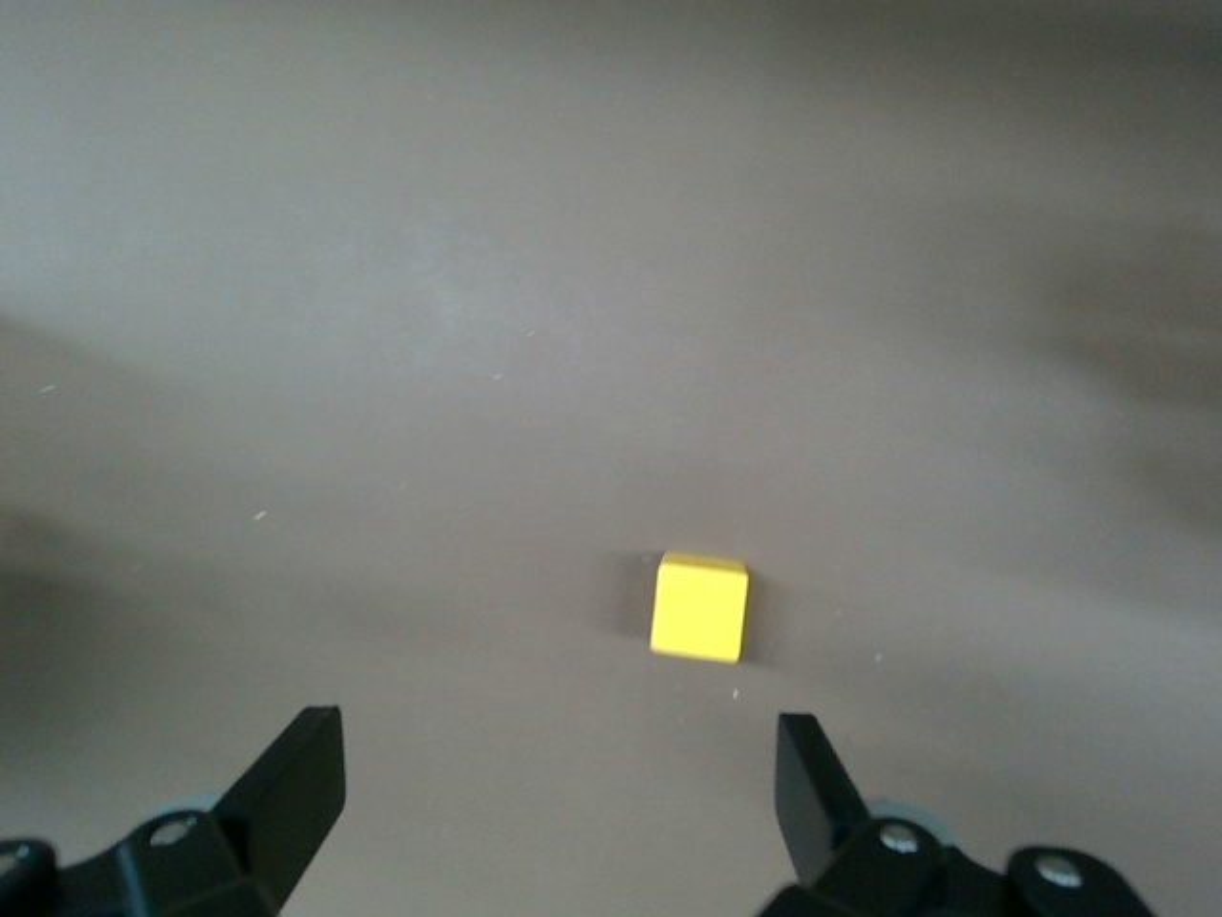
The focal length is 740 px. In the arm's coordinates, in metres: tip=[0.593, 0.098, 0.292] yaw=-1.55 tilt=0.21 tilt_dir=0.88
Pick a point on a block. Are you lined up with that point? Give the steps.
Block: at (699, 608)
Where the gripper would land: (663, 577)
Error right in the image ≈ 0.020 m
Error up in the image ≈ -0.017 m
Image right, in the arm's axes = (cos(yaw), sin(yaw)) = (cos(-1.55), sin(-1.55)) = (0.021, -1.000)
Image up, in the arm's axes = (-sin(yaw), cos(yaw)) = (1.000, 0.021)
Move = error right × image right + error up × image up = 0.020 × (0.021, -1.000) + (-0.017) × (1.000, 0.021) = (-0.017, -0.020) m
Goal = tip + move = (0.593, 0.098) + (-0.017, -0.020) = (0.576, 0.078) m
Length of the move = √((-0.017)² + (-0.020)²) = 0.026 m
Lined up (within 0.02 m)? 0.026 ≥ 0.02, so no
